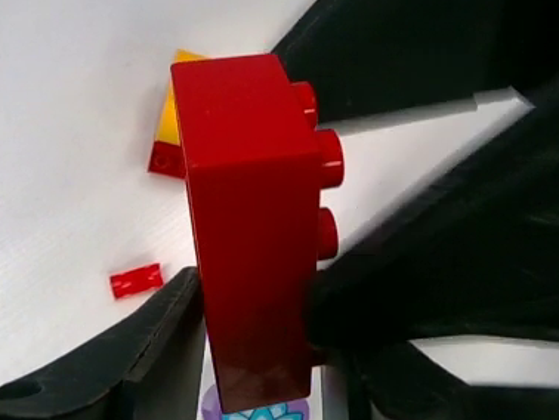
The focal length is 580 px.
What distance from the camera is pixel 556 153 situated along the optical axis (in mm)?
70

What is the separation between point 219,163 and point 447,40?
3.39 inches

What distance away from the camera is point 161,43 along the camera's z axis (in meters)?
0.419

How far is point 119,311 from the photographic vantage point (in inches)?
14.46

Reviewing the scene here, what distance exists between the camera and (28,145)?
0.372m

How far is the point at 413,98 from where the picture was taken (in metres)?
0.148

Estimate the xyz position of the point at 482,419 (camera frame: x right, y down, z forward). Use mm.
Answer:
(13, 14, 37)

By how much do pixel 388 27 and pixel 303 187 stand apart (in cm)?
6.7

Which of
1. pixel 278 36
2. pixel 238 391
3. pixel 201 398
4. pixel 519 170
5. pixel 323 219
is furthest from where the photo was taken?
pixel 278 36

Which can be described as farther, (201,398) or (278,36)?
(278,36)

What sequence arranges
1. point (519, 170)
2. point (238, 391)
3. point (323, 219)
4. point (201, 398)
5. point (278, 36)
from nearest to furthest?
point (519, 170) → point (323, 219) → point (238, 391) → point (201, 398) → point (278, 36)

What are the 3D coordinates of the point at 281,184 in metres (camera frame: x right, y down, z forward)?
(0.000, -0.004, 0.082)

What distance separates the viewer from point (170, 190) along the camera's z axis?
0.396m

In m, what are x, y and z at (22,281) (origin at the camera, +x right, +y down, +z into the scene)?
(-0.157, 0.044, 0.352)

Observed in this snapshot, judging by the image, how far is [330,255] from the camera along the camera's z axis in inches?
3.74

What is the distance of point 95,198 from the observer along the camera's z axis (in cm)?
37.8

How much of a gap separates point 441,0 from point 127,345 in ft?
0.333

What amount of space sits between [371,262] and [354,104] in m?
0.070

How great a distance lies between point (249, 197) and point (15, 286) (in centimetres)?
31.4

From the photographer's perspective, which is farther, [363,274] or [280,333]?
[280,333]

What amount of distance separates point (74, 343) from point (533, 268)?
0.326 m

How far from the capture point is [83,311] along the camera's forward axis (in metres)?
0.360

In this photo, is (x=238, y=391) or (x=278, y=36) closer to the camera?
(x=238, y=391)
